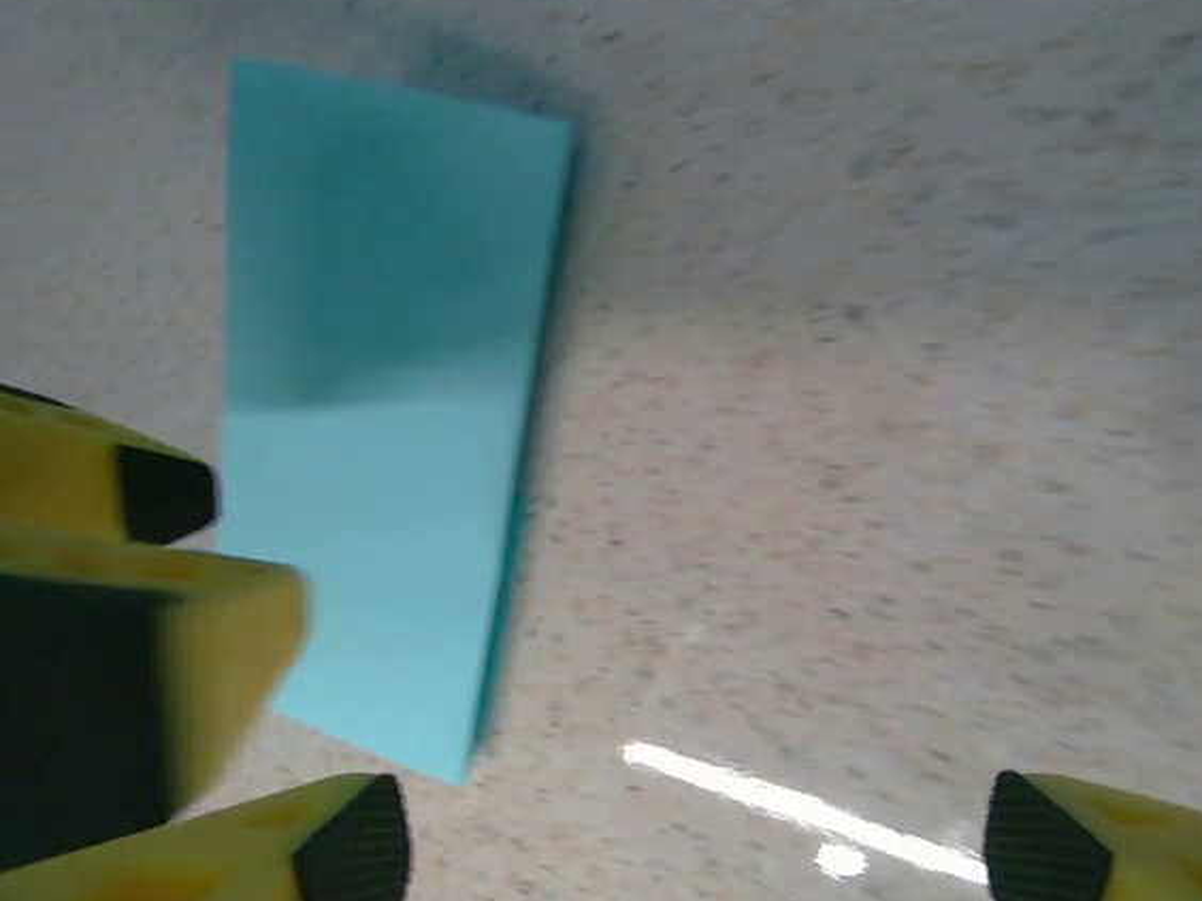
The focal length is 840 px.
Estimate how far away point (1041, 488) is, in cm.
16.9
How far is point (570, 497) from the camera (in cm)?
23.4
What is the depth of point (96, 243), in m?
0.367
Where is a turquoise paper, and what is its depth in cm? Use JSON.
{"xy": [395, 214], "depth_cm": 22.6}
